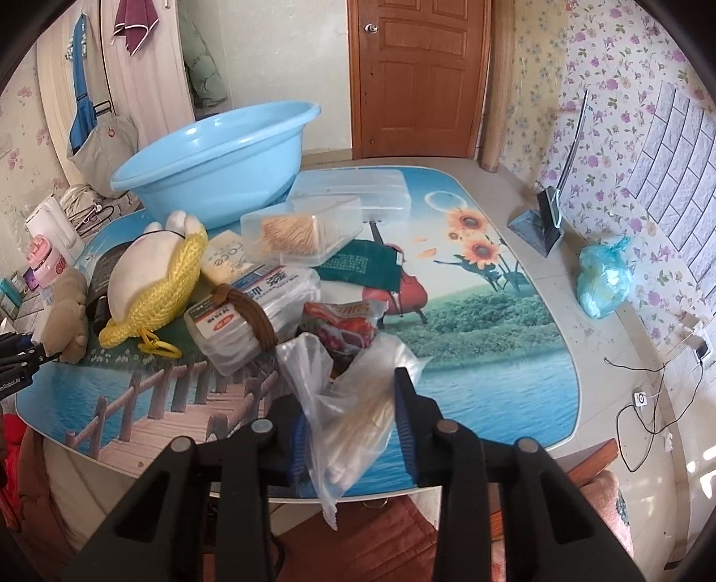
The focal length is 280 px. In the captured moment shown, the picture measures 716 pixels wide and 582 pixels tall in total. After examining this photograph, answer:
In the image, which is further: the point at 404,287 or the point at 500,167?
the point at 500,167

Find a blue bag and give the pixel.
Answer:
(602, 280)

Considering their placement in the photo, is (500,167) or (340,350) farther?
(500,167)

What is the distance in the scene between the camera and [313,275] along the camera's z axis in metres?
0.16

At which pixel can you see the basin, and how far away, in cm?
(215, 157), 16.6 cm

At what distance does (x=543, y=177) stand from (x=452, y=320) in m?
1.52

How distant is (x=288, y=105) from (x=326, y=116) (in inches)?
52.44

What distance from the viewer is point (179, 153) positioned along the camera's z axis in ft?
0.95

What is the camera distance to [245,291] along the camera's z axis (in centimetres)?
15.0

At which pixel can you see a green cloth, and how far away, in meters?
[363, 264], 0.199 meters

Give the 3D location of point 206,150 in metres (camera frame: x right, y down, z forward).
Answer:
(-0.108, -0.111, 0.158)

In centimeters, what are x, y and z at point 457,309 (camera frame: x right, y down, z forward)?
(7.0, 0.5, 17.9)

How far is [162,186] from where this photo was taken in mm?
172

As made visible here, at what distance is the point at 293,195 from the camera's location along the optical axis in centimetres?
23.8

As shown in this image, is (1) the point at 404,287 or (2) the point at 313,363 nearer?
(2) the point at 313,363

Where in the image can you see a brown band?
[255,314]

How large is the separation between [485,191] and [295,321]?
1.56 m

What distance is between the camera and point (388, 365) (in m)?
0.12

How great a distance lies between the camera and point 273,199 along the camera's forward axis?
262mm

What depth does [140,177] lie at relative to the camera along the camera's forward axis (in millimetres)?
153

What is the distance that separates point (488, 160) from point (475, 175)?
0.572ft

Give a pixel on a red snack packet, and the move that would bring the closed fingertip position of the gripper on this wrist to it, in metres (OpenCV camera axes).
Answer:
[343,329], offset (-0.007, -0.024, 0.000)
